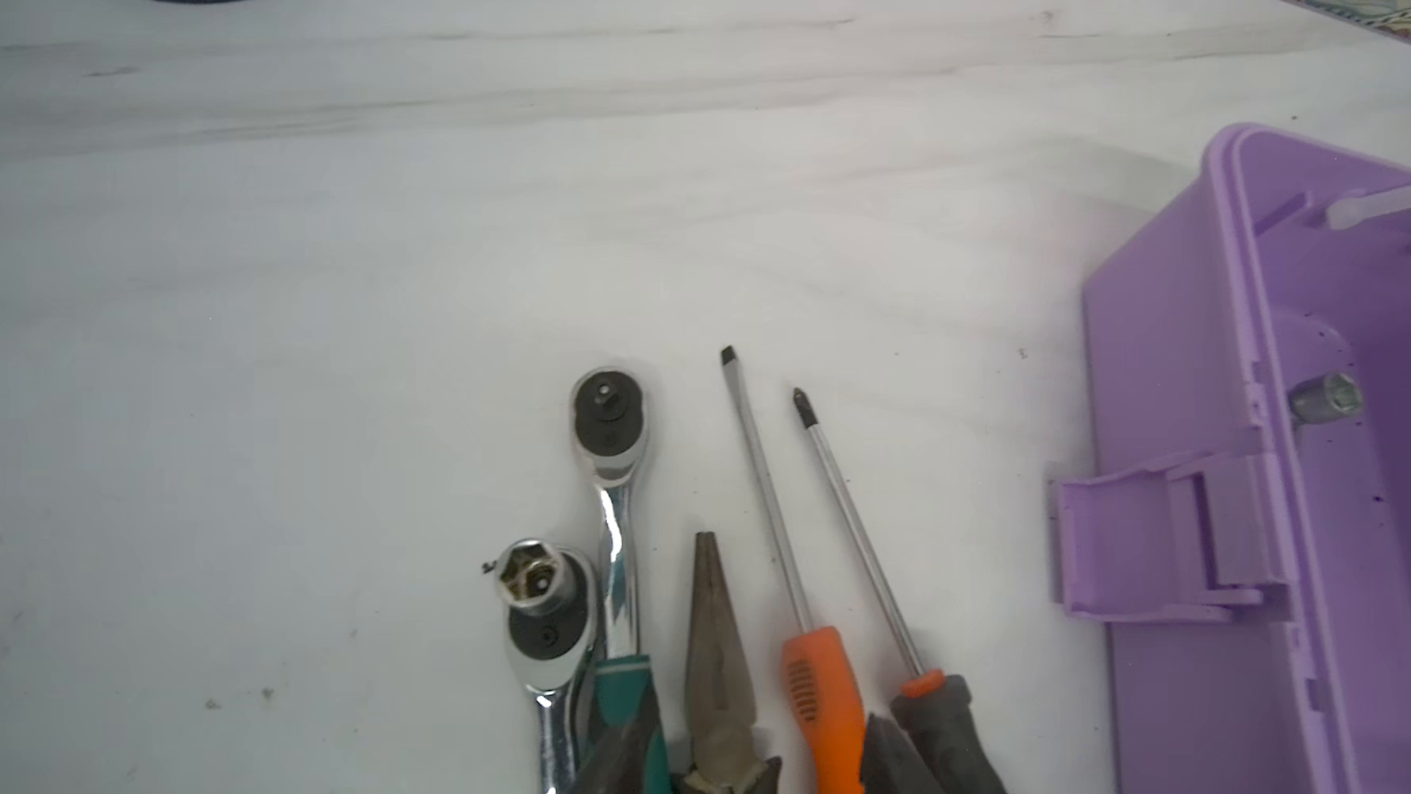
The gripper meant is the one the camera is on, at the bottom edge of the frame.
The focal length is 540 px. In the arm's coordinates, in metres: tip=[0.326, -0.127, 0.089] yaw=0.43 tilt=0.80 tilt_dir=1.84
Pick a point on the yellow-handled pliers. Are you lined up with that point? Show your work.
Yellow-handled pliers: pixel (732, 775)
Going straight down, the gripper lands at: (711, 710)
Gap right in the picture ≈ 0.006 m
Gap up in the picture ≈ -0.016 m
Picture right, in the arm's axes = (cos(yaw), sin(yaw)) = (cos(0.43), sin(0.43)) = (0.909, 0.417)
Picture up, in the arm's axes = (-sin(yaw), cos(yaw)) = (-0.417, 0.909)
Move = gap right × picture right + gap up × picture up = 0.006 × (0.909, 0.417) + (-0.016) × (-0.417, 0.909) = (0.012, -0.012) m
New position = tip + move = (0.326, -0.127) + (0.012, -0.012) = (0.338, -0.139) m
Length of the move = √(0.012² + (-0.012)²) = 0.017 m
Lined up (within 0.02 m)? 0.017 < 0.02, so yes
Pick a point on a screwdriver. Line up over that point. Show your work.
Screwdriver: pixel (933, 715)
Going straight down, the gripper lands at: (711, 710)
Gap right in the picture ≈ 0.066 m
Gap up in the picture ≈ -0.003 m
Picture right, in the arm's axes = (cos(yaw), sin(yaw)) = (cos(0.43), sin(0.43)) = (0.909, 0.417)
Picture up, in the arm's axes = (-sin(yaw), cos(yaw)) = (-0.417, 0.909)
Move = gap right × picture right + gap up × picture up = 0.066 × (0.909, 0.417) + (-0.003) × (-0.417, 0.909) = (0.061, 0.025) m
New position = tip + move = (0.326, -0.127) + (0.061, 0.025) = (0.387, -0.102) m
Length of the move = √(0.061² + 0.025²) = 0.066 m
Already lined up (within 0.02 m)? 0.066 ≥ 0.02, so no
